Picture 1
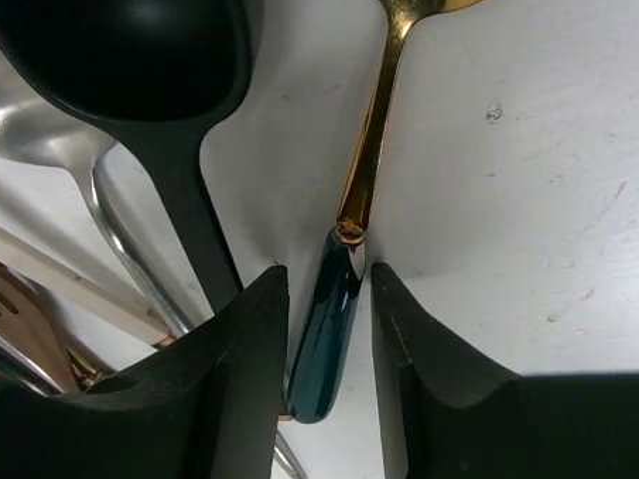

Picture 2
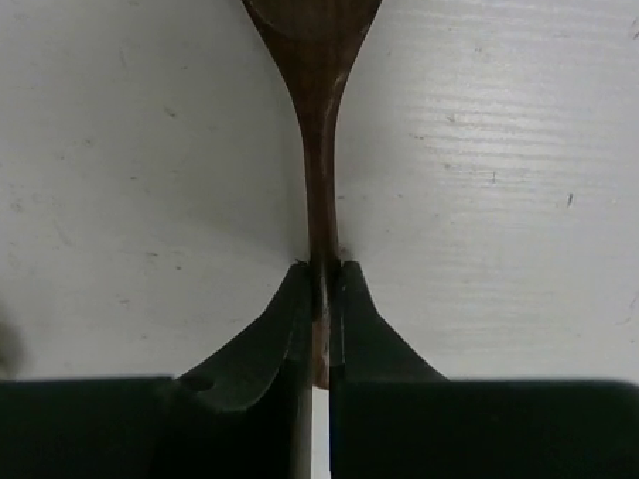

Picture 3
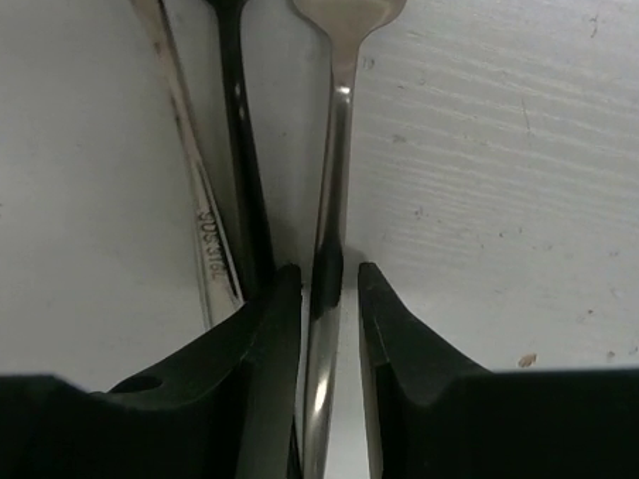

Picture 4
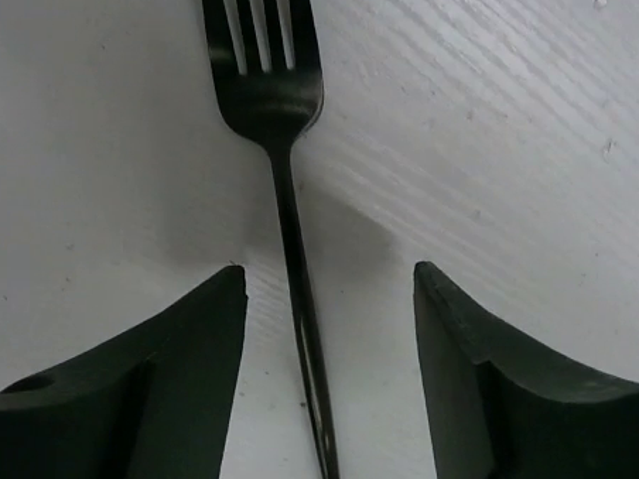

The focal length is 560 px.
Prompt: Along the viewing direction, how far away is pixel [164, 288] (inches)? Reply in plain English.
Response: Close to 6.3 inches.

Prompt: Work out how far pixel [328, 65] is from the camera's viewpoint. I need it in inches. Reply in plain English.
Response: I'd say 5.4 inches.

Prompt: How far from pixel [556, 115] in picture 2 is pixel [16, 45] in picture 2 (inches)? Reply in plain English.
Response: 4.7 inches

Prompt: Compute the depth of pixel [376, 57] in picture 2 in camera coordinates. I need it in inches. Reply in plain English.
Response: Depth: 4.7 inches.

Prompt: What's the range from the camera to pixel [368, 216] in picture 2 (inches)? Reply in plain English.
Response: Close to 5.7 inches.

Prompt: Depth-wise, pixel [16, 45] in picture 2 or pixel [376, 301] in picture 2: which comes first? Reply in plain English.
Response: pixel [16, 45] in picture 2

